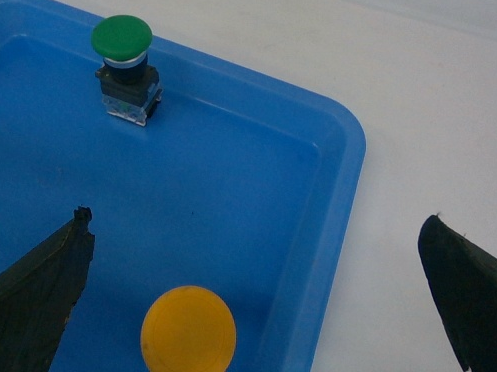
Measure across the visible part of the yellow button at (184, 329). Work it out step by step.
Physical span ≈ 3.7 cm
Edges: (141, 329), (235, 329)
Span in pixels = 235 - 141 = 94 px
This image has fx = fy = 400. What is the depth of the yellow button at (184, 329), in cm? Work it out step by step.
Depth = focal length × physical span / span in pixels = 400 × 3.7 / 94 = 15.7 cm
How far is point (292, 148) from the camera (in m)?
0.300
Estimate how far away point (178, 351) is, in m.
0.153
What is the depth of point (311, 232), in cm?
24.3
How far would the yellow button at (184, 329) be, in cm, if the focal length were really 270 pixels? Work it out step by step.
Depth = focal length × physical span / span in pixels = 270 × 3.7 / 94 = 10.6 cm
